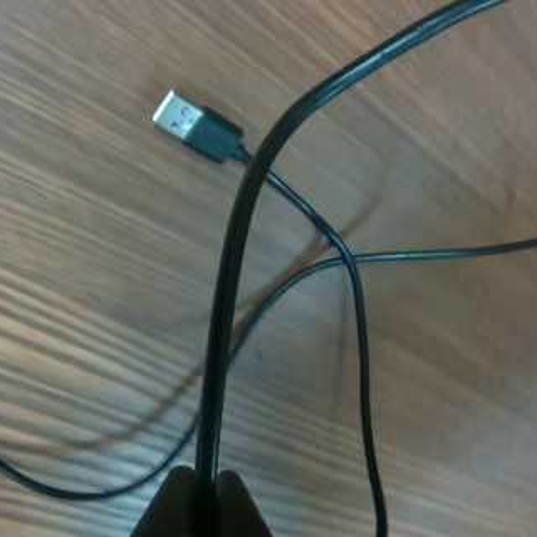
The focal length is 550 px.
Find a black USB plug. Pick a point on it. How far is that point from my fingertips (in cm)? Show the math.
Where the fingertips would meet: at (204, 496), depth: about 9.5 cm
Black USB plug: at (192, 123), depth: about 18.2 cm
Forward = object depth - fingertip depth = 18.2 - 9.5 = 8.7 cm
Right of the fingertips: about -0.5 cm
Down from the fingertips: about -9.4 cm
Total distance = sqrt(forward^2 + right^2 + down^2) = sqrt(8.7^2 + (-0.5)^2 + (-9.4)^2) = 12.8 cm
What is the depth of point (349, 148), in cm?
21.3
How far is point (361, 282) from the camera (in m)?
0.24
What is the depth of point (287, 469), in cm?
26.6
